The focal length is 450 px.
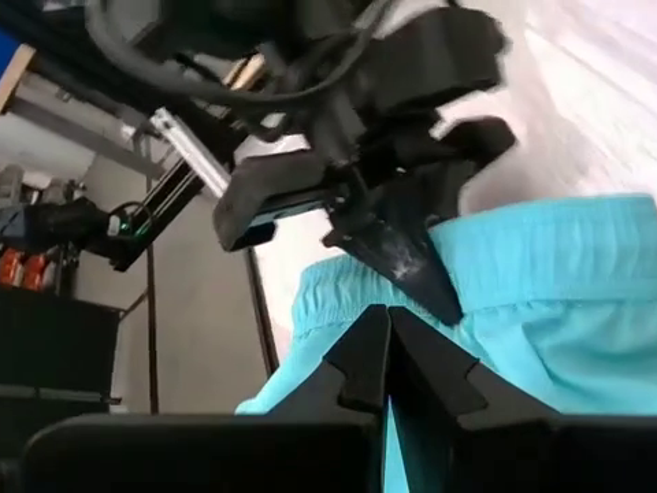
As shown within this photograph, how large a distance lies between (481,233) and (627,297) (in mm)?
68

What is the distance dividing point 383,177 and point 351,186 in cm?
2.0

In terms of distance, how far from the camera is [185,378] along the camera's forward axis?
185.5 cm

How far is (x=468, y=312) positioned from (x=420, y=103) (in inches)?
3.86

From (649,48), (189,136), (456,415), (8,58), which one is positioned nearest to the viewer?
(456,415)

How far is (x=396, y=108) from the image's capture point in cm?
20.2

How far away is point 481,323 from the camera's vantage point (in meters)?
0.199

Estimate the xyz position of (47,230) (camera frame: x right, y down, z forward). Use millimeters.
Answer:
(-360, -20, 577)

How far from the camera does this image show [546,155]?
0.287 meters

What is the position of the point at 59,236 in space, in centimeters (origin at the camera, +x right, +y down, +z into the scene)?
(-35.3, -1.3, 59.1)

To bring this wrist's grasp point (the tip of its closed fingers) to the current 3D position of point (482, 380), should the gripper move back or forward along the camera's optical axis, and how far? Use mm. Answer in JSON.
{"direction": "back", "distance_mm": 41}

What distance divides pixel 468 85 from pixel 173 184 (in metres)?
0.530

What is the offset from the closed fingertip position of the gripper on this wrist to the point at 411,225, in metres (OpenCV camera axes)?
(0.026, -0.029, 0.107)

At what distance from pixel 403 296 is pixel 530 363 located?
65mm

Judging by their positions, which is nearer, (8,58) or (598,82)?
(598,82)

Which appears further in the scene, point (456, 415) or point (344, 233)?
point (344, 233)

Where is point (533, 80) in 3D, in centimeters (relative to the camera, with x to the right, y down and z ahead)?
(14.7, -12.0, 31.4)

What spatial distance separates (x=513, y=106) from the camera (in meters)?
0.318

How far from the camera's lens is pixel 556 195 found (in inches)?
10.74

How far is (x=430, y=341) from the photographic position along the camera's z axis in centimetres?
8.3

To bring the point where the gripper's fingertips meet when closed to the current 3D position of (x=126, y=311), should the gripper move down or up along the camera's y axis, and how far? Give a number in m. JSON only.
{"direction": "down", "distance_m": 0.334}

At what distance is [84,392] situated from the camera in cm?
202.8

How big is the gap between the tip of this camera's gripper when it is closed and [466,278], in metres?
0.110

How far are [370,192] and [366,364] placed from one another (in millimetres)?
152

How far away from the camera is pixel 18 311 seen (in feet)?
6.797

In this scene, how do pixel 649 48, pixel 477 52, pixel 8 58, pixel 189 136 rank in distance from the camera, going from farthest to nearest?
1. pixel 8 58
2. pixel 189 136
3. pixel 649 48
4. pixel 477 52
